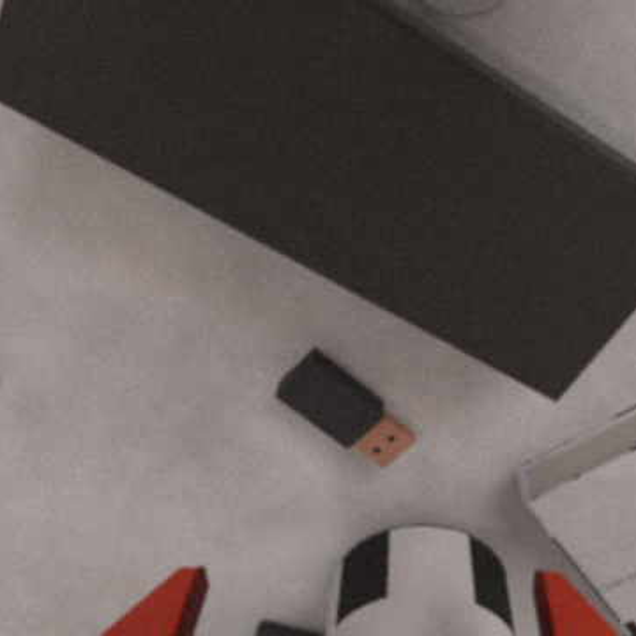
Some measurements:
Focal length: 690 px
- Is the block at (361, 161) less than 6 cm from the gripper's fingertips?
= No
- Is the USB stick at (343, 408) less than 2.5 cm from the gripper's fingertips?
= No
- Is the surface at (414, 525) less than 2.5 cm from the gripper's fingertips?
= No
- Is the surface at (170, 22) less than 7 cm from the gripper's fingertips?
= No
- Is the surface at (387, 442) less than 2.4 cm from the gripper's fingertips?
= No
